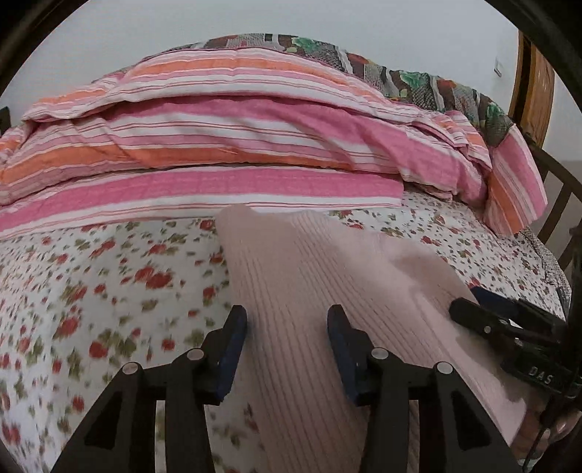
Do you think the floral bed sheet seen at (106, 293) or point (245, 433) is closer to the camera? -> point (245, 433)
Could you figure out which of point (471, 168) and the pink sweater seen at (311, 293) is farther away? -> point (471, 168)
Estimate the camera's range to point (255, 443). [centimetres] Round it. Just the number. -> 9
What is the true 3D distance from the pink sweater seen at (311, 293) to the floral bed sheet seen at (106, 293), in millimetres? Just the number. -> 184
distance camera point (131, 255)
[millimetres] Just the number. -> 195
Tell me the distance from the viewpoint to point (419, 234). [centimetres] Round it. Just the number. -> 31
